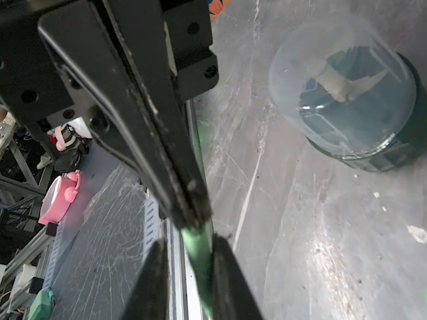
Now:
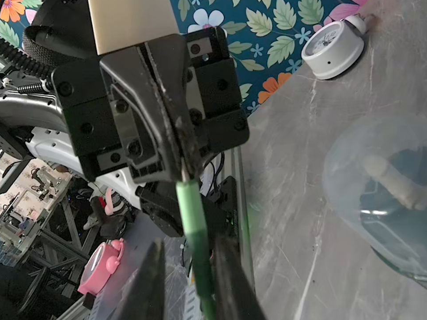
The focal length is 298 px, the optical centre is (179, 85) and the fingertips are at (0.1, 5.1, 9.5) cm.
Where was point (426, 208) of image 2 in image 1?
[356, 98]
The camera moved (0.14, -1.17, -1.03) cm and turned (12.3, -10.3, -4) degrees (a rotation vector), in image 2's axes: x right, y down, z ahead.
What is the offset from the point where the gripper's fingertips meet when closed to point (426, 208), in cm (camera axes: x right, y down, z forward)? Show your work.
Same point in image 1: (356, 98)
Lens distortion: small, but non-square pixels can throw off triangulation
Estimated depth ≈ 17.1 cm
Right of the camera ≈ 14.1 cm
Down from the camera ≈ 6.6 cm
From the fingertips = (right, down, depth) - fingertips = (14.1, 6.6, 17.1) - (0.1, 5.1, 9.5) = (14.0, 1.5, 7.6) cm
Between the fingers? no
